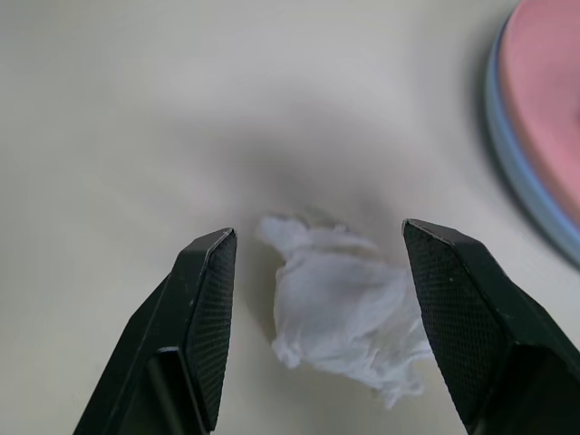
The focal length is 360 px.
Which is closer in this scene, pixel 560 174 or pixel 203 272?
pixel 203 272

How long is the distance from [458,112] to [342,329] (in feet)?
0.437

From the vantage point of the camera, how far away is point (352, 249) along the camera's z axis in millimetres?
142

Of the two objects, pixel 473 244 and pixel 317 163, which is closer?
pixel 473 244

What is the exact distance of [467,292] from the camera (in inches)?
2.65

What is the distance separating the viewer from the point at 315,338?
0.360 feet

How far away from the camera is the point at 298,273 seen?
129mm

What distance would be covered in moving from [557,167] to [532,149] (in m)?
0.013

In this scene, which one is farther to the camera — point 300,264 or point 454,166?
point 454,166

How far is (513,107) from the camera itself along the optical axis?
0.160 metres

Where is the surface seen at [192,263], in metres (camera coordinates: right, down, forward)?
(-0.019, 0.010, 0.073)

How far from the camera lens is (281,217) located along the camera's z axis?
14.8 centimetres

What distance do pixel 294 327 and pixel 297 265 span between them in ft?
0.083

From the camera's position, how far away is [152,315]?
6.3 centimetres

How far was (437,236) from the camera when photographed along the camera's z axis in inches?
3.22

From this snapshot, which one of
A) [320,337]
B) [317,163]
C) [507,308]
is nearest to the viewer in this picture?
[507,308]

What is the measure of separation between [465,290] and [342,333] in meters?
0.051

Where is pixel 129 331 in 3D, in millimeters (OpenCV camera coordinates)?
(-27, 20, 61)

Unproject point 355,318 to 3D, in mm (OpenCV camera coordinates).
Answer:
(21, 33, 112)

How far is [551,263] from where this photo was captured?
15.6 centimetres

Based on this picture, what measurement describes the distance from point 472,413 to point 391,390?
0.176ft

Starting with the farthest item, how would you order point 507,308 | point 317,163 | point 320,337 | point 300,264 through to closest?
1. point 317,163
2. point 300,264
3. point 320,337
4. point 507,308

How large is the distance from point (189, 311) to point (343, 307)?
0.063 metres
